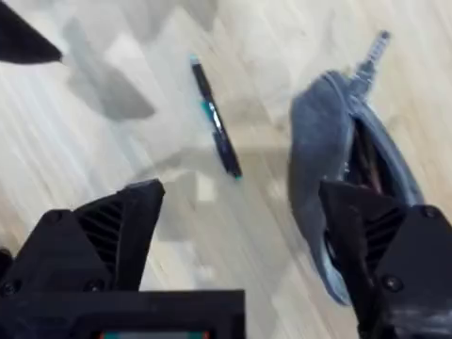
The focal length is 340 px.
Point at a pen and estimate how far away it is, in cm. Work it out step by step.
Pixel: (226, 150)
Opposite edges: (191, 57), (236, 178)
Size in the image = √((236 - 191)² + (178 - 57)²) = 129 px
Real size ≈ 14.0 cm
Distance from the camera = focal length × real size / size in the image = 340 × 14.0 / 129 = 36.9 cm
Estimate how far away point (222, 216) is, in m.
0.39
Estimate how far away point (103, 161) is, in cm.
37.2
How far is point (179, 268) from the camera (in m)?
0.39
